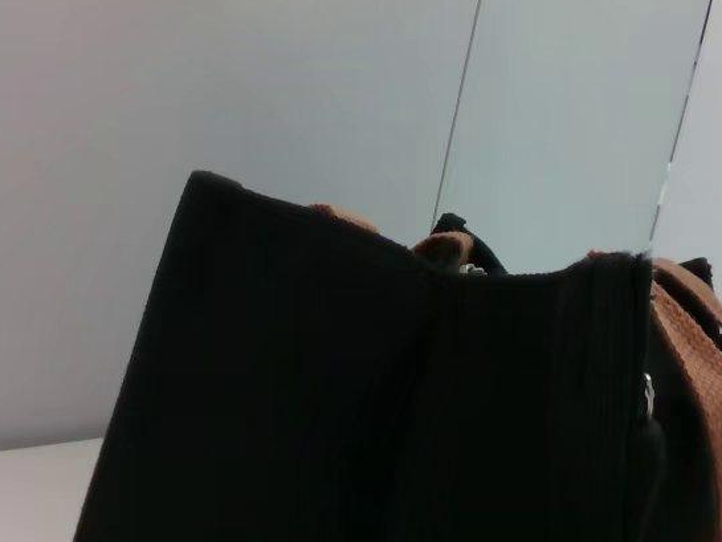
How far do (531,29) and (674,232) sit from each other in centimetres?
35.5

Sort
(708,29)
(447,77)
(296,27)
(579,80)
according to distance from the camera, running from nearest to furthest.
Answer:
(296,27), (447,77), (579,80), (708,29)

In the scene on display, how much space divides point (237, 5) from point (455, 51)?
21.5cm

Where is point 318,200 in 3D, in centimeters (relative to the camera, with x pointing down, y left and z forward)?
(-5.4, 3.2, 61.4)

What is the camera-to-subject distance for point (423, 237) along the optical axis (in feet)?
2.324

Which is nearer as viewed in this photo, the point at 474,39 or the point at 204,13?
the point at 204,13

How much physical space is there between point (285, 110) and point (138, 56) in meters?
0.117

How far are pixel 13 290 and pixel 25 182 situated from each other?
6.5 cm

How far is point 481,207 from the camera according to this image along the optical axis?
2.460 ft

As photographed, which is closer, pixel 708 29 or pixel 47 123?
pixel 47 123

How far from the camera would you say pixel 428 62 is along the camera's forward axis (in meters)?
0.655

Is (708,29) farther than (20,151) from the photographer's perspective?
Yes

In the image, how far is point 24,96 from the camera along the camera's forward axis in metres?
0.452

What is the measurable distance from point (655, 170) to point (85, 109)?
0.690 metres

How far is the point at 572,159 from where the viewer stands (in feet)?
2.721

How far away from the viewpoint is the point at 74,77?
0.467m

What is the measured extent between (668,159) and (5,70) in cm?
76.2

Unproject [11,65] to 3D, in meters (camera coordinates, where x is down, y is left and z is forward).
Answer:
(-0.111, 0.189, 0.443)

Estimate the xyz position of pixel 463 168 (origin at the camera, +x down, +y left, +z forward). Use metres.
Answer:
(-0.091, -0.091, 0.718)

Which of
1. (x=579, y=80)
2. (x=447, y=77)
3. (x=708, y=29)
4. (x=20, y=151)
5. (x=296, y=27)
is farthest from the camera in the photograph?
(x=708, y=29)

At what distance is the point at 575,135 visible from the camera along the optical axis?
82.3 cm

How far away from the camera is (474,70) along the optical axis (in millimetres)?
694

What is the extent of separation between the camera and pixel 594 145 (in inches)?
33.47
